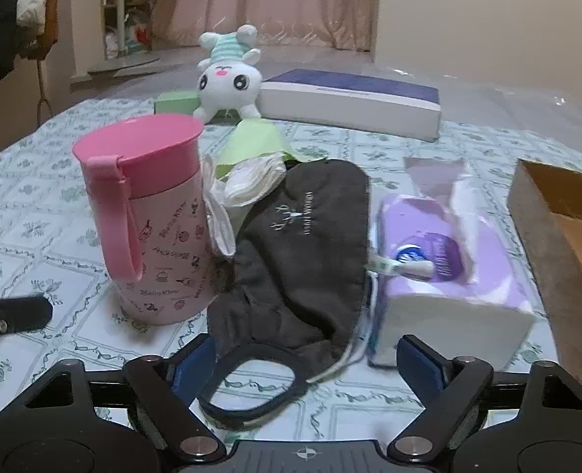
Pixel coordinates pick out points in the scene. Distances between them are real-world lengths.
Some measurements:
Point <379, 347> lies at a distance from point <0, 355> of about 29.7 cm.
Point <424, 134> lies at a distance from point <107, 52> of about 191.6 cm.
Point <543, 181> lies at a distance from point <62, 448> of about 50.7 cm.
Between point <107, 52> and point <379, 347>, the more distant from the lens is point <107, 52>.
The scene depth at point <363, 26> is 181.4 cm.
